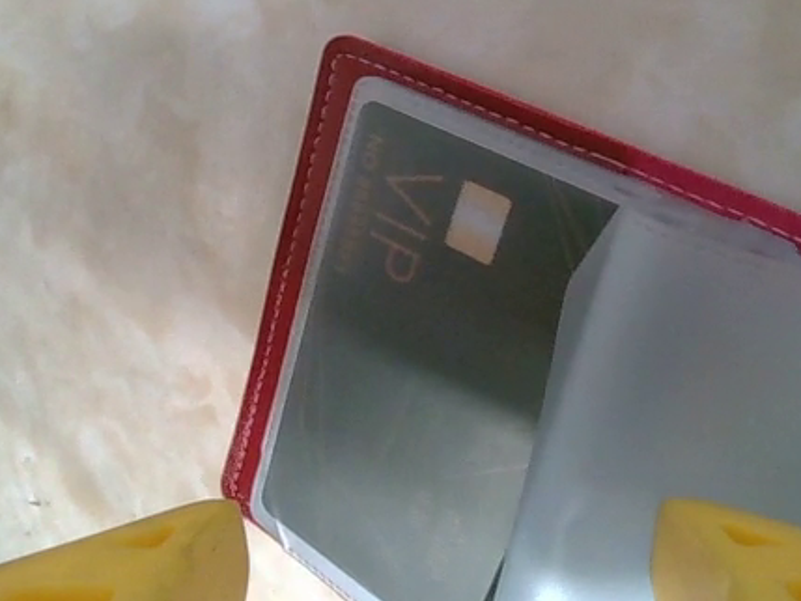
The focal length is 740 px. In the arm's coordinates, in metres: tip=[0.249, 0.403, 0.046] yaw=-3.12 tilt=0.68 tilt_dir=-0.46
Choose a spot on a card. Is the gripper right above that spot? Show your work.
Card: pixel (407, 363)
Where the gripper would land: (535, 471)
Offset right in the image ~ -0.026 m
Offset up in the image ~ 0.012 m
Image right, in the arm's axes = (cos(yaw), sin(yaw)) = (cos(-3.12), sin(-3.12)) = (-1.000, -0.022)
Image up, in the arm's axes = (-sin(yaw), cos(yaw)) = (0.022, -1.000)
Move = offset right * image right + offset up * image up = -0.026 * (-1.000, -0.022) + 0.012 * (0.022, -1.000) = (0.026, -0.011) m
Goal = tip + move = (0.249, 0.403) + (0.026, -0.011) = (0.275, 0.392) m
Length of the move = sqrt(0.026**2 + (-0.011)**2) = 0.028 m
Lined up (within 0.02 m)? 0.028 >= 0.02, so no
